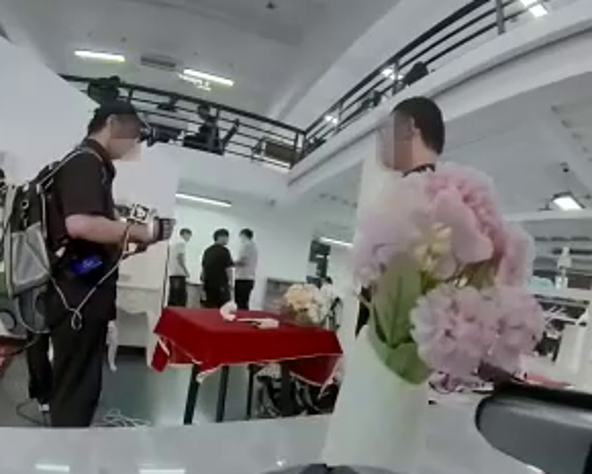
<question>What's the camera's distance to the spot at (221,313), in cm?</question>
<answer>164.4 cm from the camera.</answer>
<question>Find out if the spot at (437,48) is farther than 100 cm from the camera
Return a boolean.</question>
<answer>true</answer>
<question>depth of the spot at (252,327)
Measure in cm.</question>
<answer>Around 135.2 cm.</answer>
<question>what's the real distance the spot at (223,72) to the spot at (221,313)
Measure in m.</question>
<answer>Around 6.976 m.</answer>
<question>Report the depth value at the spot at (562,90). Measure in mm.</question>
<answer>It's roughly 1463 mm from the lens.</answer>
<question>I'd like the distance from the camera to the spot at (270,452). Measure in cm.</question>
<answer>The camera is 34.3 cm from the spot at (270,452).</answer>
